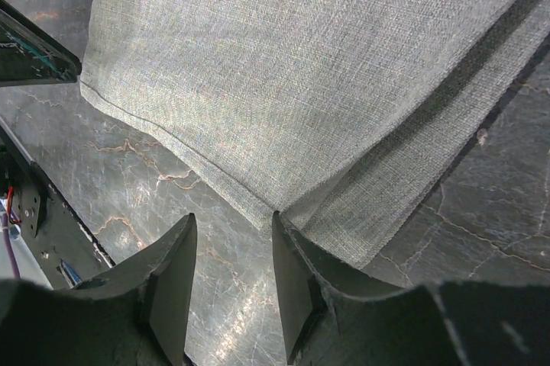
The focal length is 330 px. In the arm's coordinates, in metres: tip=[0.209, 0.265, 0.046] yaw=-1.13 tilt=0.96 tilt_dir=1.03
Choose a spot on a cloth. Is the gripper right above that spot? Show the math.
Cloth: at (318, 101)
Going straight down, the gripper lands at: (275, 208)
Offset right in the image ≈ 0.023 m
Offset up in the image ≈ 0.054 m
Image right, in the arm's axes = (cos(yaw), sin(yaw)) = (cos(-1.13), sin(-1.13)) = (0.427, -0.904)
Image up, in the arm's axes = (-sin(yaw), cos(yaw)) = (0.904, 0.427)
Move = offset right * image right + offset up * image up = 0.023 * (0.427, -0.904) + 0.054 * (0.904, 0.427) = (0.059, 0.002) m
Target = tip + move = (0.209, 0.265) + (0.059, 0.002) = (0.268, 0.267) m
Distance to move = sqrt(0.059^2 + 0.002^2) = 0.059 m
Lined up (within 0.02 m)? 0.059 >= 0.02, so no
